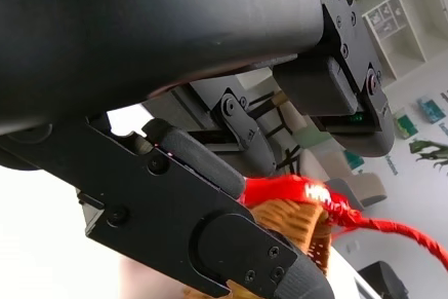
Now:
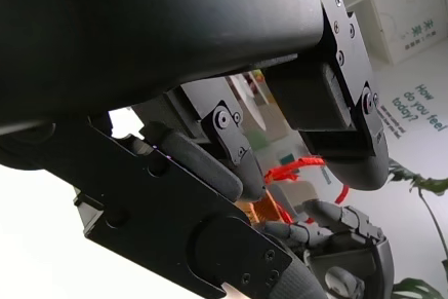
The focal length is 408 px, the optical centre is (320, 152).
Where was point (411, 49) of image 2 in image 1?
out of view
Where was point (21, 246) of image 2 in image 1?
out of view
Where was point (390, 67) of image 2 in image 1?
out of view
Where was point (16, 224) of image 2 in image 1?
out of view
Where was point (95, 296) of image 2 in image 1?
out of view
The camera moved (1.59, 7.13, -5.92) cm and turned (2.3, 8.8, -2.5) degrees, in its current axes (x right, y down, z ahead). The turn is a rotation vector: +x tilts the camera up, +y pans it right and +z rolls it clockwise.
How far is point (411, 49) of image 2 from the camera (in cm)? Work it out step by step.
Same point in image 1: out of view, so can't triangulate
Depth ≈ 427.0 cm
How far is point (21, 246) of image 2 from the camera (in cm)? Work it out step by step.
Same point in image 1: out of view, so can't triangulate
Depth ≈ 27.1 cm
